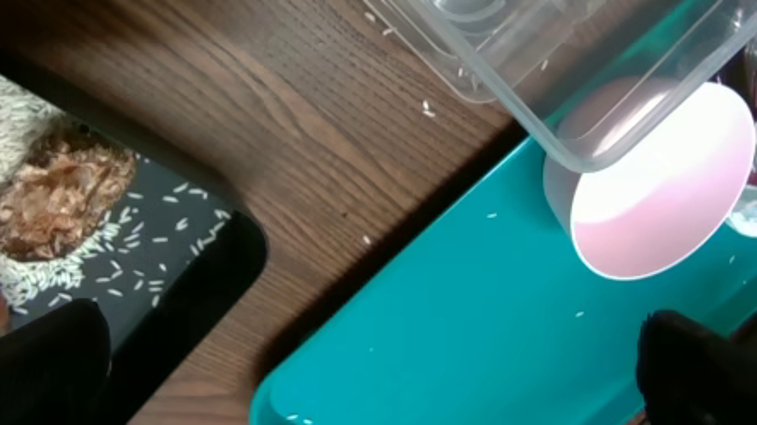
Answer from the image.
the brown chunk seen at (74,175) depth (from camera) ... 21.8 centimeters
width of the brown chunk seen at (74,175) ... 3.6 centimeters
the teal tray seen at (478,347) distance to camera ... 37.6 centimeters
